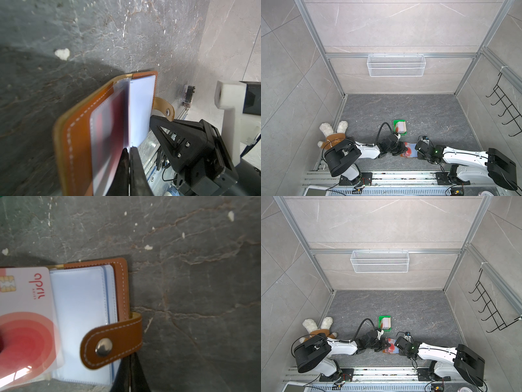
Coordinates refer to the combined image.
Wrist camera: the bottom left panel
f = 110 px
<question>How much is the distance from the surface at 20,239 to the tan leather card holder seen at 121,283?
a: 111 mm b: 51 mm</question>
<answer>a</answer>
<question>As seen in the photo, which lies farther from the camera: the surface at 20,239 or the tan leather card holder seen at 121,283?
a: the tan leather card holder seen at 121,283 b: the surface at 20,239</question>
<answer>b</answer>
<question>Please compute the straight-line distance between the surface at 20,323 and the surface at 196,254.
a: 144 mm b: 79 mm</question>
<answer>a</answer>
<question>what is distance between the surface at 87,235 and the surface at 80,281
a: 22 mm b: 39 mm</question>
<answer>b</answer>
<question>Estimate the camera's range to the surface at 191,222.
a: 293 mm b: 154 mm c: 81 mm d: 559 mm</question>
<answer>c</answer>
